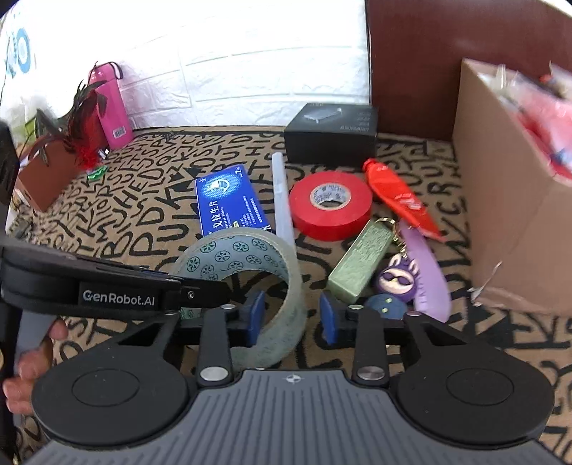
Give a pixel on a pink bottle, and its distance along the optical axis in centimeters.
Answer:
(110, 107), 41.7 centimeters

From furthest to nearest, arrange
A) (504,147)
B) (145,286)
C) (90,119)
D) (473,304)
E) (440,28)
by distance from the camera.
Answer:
(90,119) → (440,28) → (473,304) → (504,147) → (145,286)

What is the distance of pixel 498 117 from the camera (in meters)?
0.14

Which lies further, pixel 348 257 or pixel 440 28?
pixel 440 28

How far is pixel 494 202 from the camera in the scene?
0.15 m

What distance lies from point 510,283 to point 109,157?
626mm

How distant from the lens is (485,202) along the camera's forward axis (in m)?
0.17

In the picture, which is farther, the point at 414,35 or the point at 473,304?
the point at 414,35

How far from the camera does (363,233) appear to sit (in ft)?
0.64

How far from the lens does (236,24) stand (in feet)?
1.02

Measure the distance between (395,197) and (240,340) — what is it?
0.639 ft

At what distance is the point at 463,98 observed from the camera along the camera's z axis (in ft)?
0.79

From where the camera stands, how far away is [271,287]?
20.0cm

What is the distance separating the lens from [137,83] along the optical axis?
0.43 m

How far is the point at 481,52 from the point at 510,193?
0.797 feet

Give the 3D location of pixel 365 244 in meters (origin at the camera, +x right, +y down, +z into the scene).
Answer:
(0.052, 0.009, 0.187)

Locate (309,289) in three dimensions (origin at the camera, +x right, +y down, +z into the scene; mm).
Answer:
(12, 43, 194)

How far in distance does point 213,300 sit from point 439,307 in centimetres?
13.8
